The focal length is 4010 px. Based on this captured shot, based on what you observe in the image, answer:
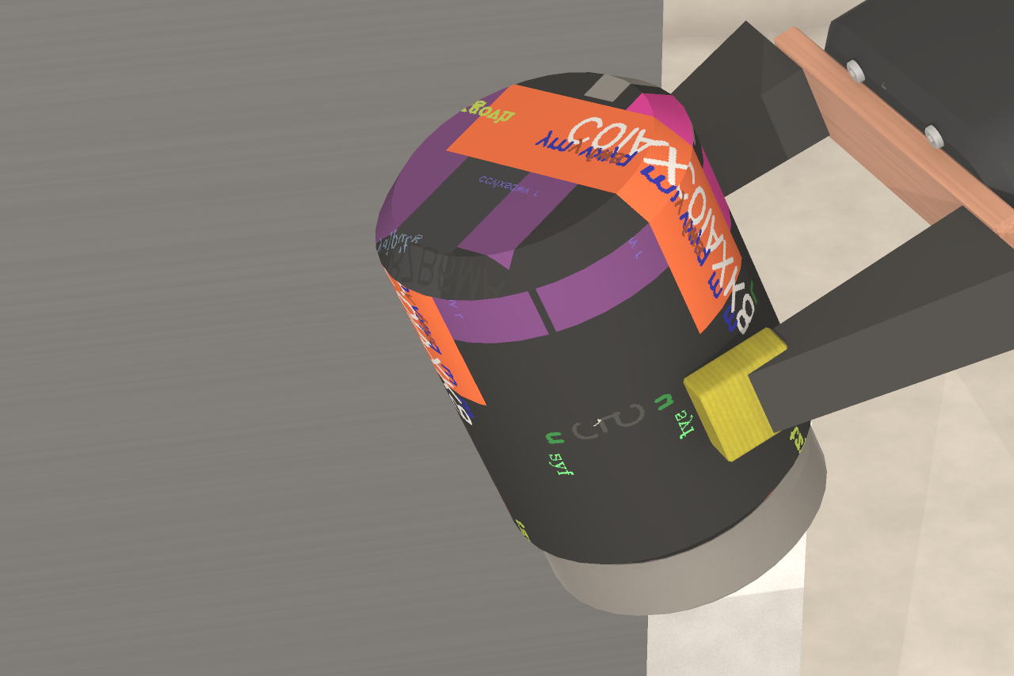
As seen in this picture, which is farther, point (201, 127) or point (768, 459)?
point (201, 127)

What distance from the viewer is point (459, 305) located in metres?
0.777

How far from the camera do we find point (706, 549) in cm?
81.7

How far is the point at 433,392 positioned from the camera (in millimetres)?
1434

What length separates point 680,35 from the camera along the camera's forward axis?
366.2 centimetres

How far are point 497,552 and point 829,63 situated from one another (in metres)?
0.646

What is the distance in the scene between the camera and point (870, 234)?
10.958ft

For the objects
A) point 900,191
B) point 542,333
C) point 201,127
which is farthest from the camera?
point 201,127

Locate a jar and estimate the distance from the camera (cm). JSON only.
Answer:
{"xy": [595, 336], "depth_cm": 77.8}

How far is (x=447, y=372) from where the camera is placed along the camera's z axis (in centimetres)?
80.0

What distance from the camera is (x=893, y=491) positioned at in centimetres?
299.4

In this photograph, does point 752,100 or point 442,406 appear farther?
point 442,406

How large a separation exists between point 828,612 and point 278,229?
1.518 metres

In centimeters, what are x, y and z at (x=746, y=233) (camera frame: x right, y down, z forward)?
(20.0, -8.7, 334.0)

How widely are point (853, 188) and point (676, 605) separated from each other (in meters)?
2.605

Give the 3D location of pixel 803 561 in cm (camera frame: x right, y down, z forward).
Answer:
(13.1, 9.9, 177.4)

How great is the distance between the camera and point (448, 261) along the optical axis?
0.778m

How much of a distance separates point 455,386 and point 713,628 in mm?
991
